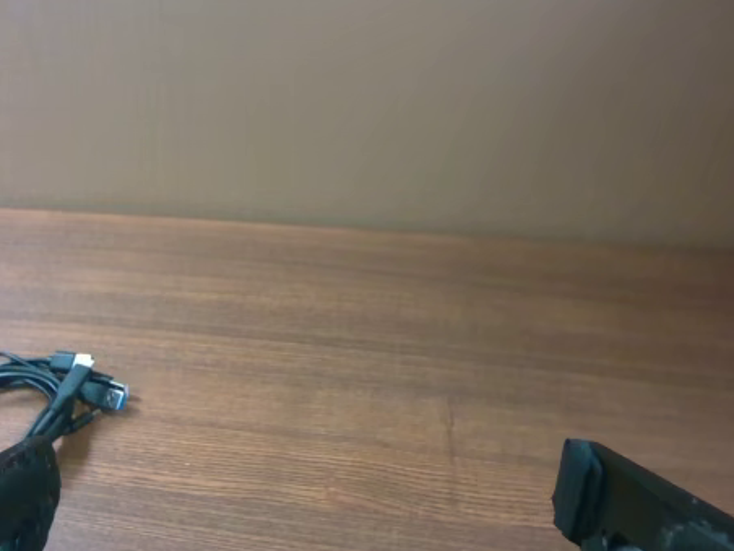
From the camera's viewpoint, the closer of the surface at <398, 324> and the surface at <434, 43> is the surface at <398, 324>.
The surface at <684, 527> has a depth from the camera of 7 cm.
For the surface at <12, 403> versus the surface at <692, 95>, closer to the camera is the surface at <12, 403>.
Looking through the camera, the surface at <474, 132> is about 59 cm away.
